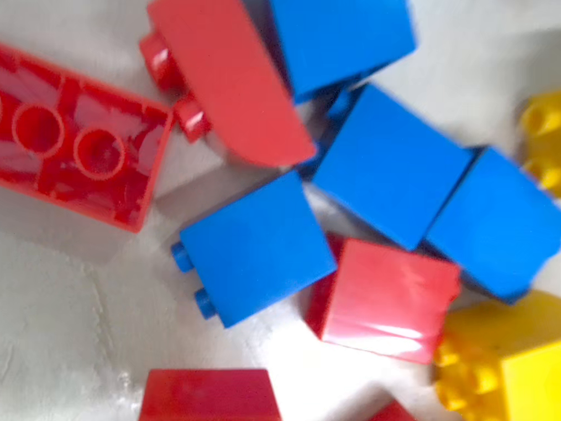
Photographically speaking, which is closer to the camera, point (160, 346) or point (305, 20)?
point (305, 20)

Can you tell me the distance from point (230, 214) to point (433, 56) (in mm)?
83

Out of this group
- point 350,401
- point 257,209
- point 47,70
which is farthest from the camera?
point 350,401

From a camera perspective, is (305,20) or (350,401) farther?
(350,401)

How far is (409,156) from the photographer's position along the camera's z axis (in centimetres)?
12.1

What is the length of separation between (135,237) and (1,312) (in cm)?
5.0

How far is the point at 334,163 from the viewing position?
0.381ft

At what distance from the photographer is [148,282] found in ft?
0.39

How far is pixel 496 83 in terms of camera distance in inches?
5.60

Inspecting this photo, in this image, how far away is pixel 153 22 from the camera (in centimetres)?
8.8

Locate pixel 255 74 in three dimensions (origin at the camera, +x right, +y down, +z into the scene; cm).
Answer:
(-0.7, -3.0, 9.3)

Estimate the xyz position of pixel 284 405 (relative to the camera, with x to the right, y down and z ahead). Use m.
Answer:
(0.001, 0.066, 0.132)

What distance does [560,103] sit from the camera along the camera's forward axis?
13.4 cm

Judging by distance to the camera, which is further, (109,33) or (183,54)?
(109,33)

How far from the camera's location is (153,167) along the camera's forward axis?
9.5cm

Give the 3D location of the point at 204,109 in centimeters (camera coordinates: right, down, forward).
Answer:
(-1.9, -2.3, 9.0)

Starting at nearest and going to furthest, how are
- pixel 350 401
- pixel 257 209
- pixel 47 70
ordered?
pixel 47 70 → pixel 257 209 → pixel 350 401

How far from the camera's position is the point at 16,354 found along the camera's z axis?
10.8cm

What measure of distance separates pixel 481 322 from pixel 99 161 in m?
0.13

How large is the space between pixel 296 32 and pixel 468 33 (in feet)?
0.24

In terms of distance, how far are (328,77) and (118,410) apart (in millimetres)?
118

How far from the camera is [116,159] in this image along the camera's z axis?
0.329ft
